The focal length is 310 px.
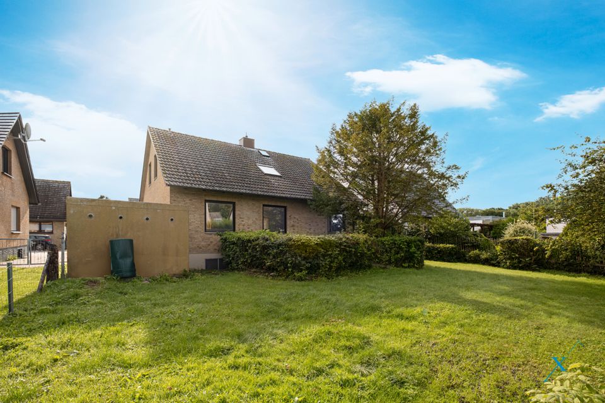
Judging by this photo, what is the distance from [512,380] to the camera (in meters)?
3.43

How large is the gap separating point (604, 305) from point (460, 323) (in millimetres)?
4509

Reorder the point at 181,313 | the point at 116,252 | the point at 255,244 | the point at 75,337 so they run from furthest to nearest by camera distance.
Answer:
the point at 255,244, the point at 116,252, the point at 181,313, the point at 75,337

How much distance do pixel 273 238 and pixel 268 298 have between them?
153 inches

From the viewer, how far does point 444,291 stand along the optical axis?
793cm

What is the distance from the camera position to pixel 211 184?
13367 millimetres

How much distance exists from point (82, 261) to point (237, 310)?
6.12 m

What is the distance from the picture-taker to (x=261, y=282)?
30.1ft

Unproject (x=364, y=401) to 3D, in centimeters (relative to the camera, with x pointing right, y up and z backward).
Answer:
(61, -196, -304)

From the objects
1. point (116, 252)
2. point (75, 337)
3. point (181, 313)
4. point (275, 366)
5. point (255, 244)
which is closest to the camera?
point (275, 366)

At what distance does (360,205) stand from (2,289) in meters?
12.6

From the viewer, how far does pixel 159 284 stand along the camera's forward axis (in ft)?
29.5

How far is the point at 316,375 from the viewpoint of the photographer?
350 cm

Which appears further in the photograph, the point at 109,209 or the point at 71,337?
the point at 109,209

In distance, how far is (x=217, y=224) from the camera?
1368cm

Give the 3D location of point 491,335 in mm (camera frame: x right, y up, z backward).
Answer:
(2854, -2030, -4680)

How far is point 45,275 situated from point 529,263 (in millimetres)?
17435

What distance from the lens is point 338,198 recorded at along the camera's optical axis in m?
15.1

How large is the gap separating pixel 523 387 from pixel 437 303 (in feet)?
10.8

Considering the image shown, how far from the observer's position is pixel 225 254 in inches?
497

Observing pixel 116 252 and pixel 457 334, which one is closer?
pixel 457 334

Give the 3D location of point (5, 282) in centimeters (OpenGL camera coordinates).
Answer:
(-807, -220, -842)
